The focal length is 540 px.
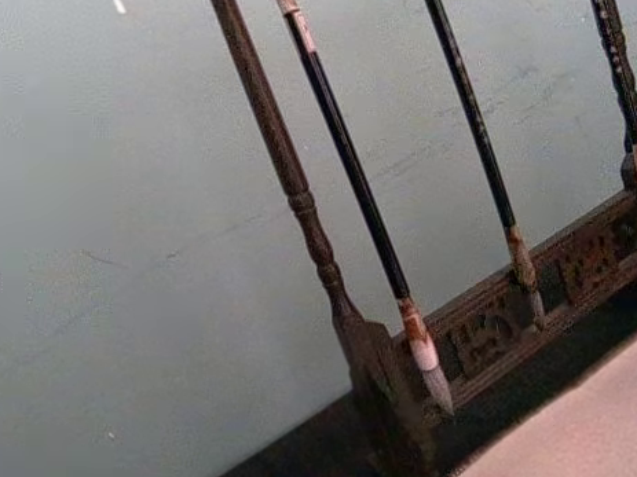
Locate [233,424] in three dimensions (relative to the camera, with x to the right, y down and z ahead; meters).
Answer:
(-0.063, 0.137, 0.402)

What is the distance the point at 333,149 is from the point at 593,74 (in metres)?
0.260

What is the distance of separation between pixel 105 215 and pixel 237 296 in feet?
0.355

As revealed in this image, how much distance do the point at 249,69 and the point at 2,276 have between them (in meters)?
0.216

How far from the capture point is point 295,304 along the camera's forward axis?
16.14 inches

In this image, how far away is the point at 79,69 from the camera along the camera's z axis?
338 millimetres

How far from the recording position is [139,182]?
0.359 meters

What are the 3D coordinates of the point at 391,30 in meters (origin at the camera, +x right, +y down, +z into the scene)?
(0.056, -0.160, 0.414)

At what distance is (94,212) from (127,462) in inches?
6.95

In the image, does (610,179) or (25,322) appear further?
(610,179)

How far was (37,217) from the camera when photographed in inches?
13.34

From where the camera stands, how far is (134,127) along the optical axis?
354 mm

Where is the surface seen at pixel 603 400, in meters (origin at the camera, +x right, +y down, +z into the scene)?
(0.154, 0.088, 0.303)

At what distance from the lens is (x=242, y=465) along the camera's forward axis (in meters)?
0.391

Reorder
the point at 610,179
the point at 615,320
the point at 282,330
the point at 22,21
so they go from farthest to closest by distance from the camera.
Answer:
the point at 610,179 > the point at 282,330 > the point at 615,320 > the point at 22,21

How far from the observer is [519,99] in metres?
0.463

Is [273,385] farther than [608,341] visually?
Yes

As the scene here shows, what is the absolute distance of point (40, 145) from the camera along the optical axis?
1.098 ft

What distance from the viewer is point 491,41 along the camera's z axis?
1.469ft

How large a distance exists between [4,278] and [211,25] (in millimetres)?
216

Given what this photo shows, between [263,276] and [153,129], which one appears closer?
[153,129]

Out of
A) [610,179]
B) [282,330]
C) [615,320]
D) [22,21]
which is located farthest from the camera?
[610,179]

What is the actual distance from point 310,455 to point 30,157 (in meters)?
0.271
